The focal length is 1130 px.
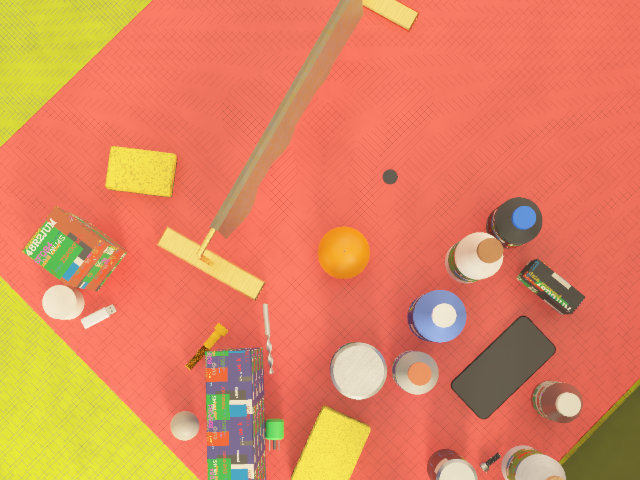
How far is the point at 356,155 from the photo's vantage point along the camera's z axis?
160.7 centimetres

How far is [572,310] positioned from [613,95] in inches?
12.82

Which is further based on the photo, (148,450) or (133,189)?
(148,450)

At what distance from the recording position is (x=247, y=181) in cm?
143.2

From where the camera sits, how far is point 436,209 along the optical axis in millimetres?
1601

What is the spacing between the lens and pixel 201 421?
5.172 feet

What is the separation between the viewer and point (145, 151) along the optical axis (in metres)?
1.582

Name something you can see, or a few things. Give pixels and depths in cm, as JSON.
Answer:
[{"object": "ball", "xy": [184, 425], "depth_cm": 153.7}, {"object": "bolt", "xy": [207, 345], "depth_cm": 157.0}]

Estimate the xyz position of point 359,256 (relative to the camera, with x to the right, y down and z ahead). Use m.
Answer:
(0.054, 0.022, 1.534)

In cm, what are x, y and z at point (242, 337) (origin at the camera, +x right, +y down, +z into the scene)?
(-10.9, 13.7, 158.6)

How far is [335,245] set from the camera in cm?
153.1

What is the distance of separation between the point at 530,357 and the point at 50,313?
664 mm

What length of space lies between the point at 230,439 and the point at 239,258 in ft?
1.194

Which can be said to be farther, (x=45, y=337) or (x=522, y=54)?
(x=45, y=337)

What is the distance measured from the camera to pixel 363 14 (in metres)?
1.567

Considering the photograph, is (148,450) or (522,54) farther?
(148,450)

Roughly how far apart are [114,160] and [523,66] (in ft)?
1.955

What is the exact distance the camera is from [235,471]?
4.232 feet
